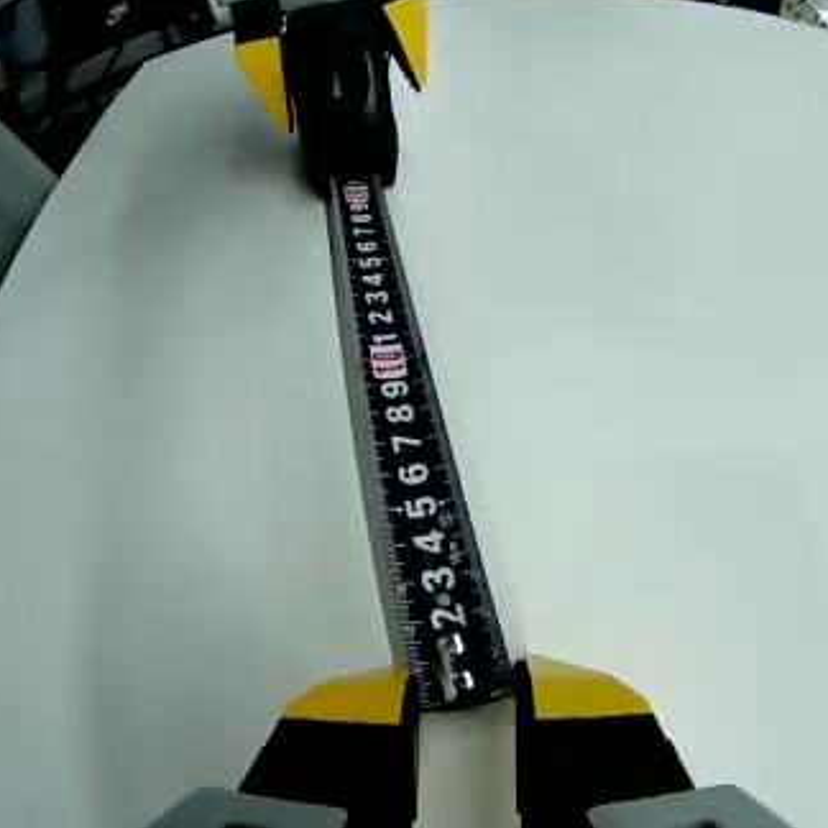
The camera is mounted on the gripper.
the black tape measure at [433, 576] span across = 2.5cm.
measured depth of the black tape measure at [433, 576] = 12.5cm.
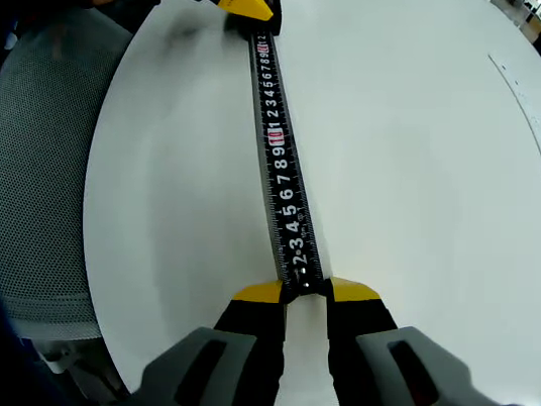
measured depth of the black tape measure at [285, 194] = 12.5cm.
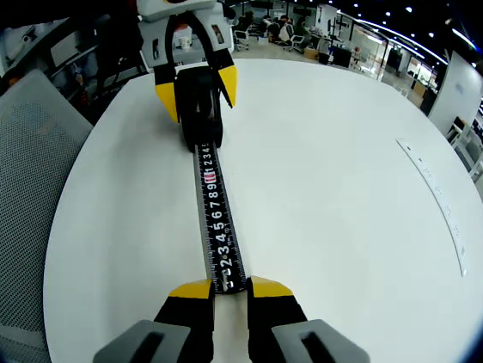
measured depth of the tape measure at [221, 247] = 12.7cm.
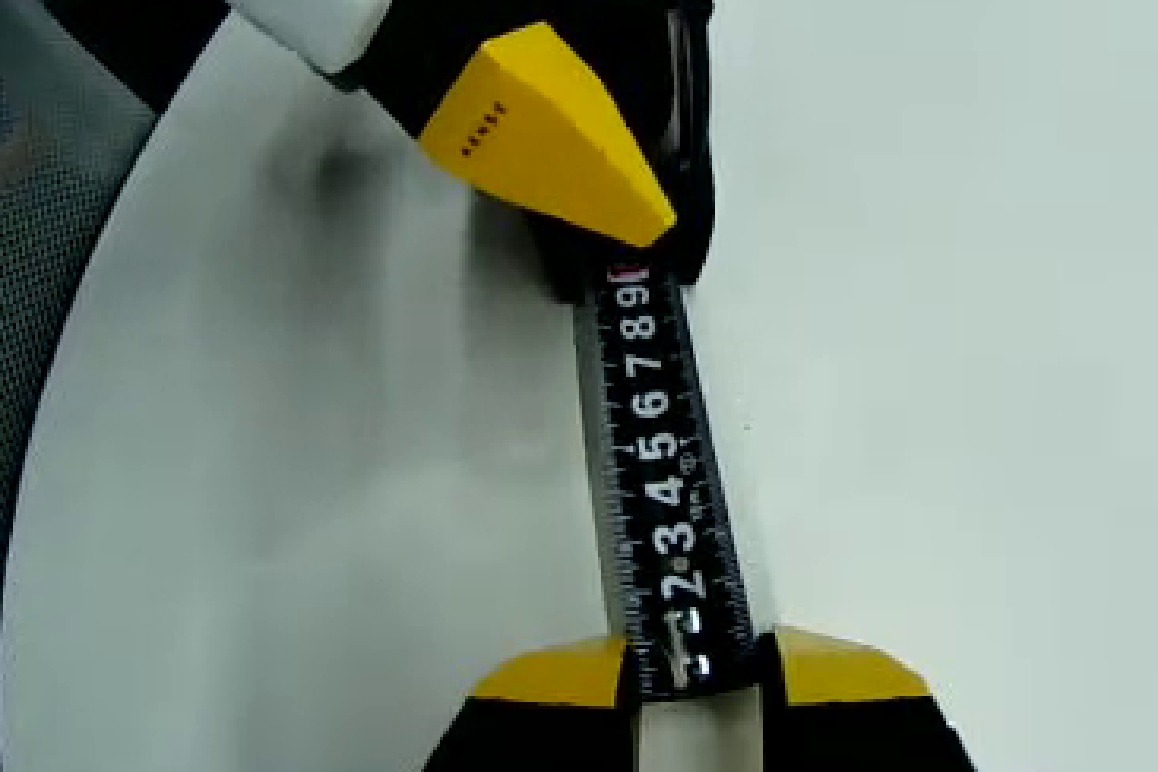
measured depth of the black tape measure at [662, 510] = 12.2cm.
